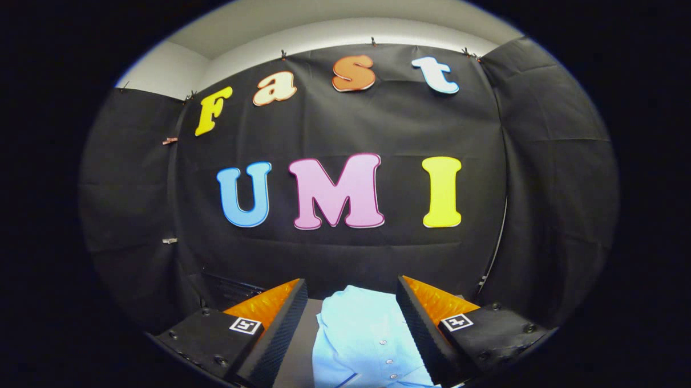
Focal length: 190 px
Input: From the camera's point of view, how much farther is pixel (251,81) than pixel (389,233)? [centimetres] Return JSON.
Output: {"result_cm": 11.3}
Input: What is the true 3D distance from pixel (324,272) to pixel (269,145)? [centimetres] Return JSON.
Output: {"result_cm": 69.0}
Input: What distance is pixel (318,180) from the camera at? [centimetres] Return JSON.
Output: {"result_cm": 73.6}
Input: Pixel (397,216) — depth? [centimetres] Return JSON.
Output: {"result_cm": 69.5}
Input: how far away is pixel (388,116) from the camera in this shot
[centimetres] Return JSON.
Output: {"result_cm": 72.1}
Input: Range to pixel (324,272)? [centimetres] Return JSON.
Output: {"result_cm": 73.2}
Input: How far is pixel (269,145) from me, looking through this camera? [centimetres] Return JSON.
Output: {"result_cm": 78.3}
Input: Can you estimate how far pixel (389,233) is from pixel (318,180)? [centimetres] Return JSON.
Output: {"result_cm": 36.9}
